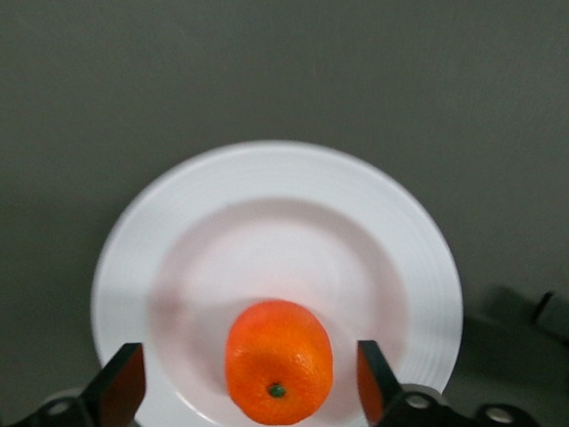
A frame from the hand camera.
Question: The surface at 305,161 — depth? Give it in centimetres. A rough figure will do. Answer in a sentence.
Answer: The surface at 305,161 lies at roughly 22 centimetres from the camera.

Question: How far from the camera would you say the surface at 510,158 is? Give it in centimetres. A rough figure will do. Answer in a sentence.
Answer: Seen from the camera, the surface at 510,158 lies at a depth of 25 centimetres.

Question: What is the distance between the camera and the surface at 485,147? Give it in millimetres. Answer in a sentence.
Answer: In this image, the depth of the surface at 485,147 is roughly 247 millimetres.

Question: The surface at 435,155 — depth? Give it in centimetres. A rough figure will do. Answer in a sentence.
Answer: The camera is separated from the surface at 435,155 by 25 centimetres.

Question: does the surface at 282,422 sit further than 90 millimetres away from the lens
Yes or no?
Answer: Yes.

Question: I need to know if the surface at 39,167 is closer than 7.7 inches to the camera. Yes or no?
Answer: No.

